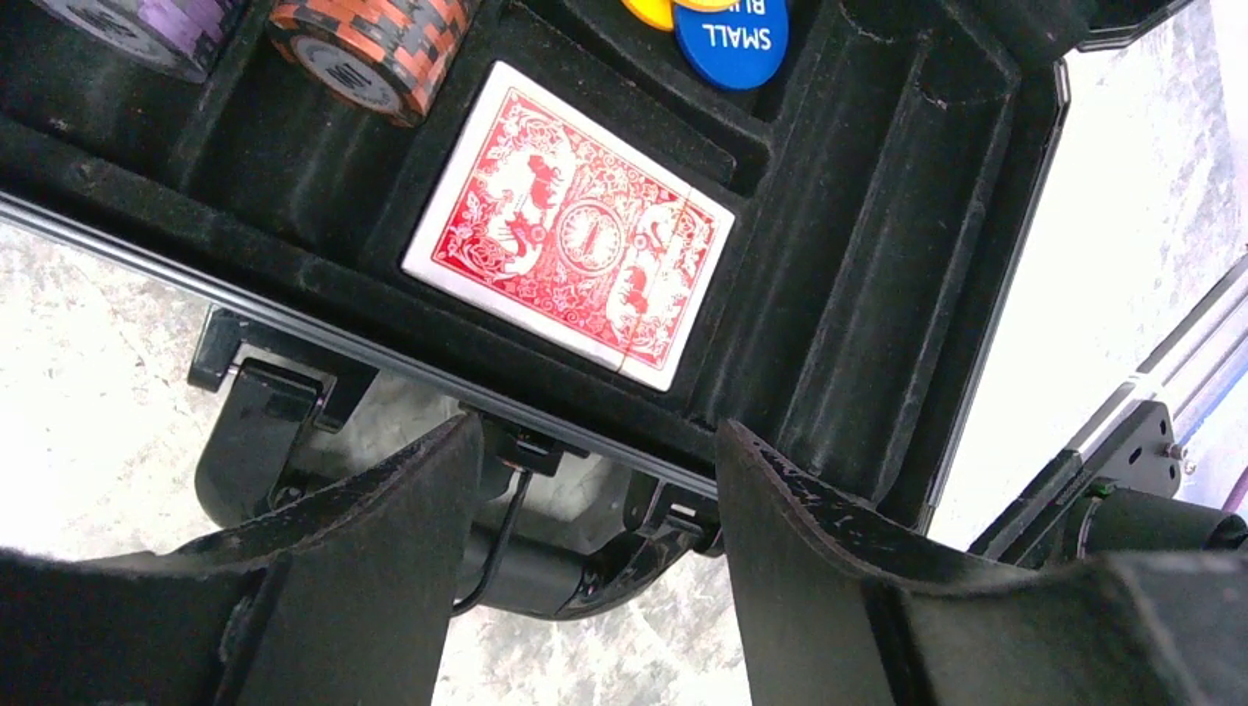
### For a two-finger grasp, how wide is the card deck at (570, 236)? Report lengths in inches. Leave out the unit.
3.5

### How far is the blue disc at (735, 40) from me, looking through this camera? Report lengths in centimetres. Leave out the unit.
22.2

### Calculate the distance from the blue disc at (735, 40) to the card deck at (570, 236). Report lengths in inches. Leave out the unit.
3.9

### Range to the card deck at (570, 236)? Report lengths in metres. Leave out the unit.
0.188

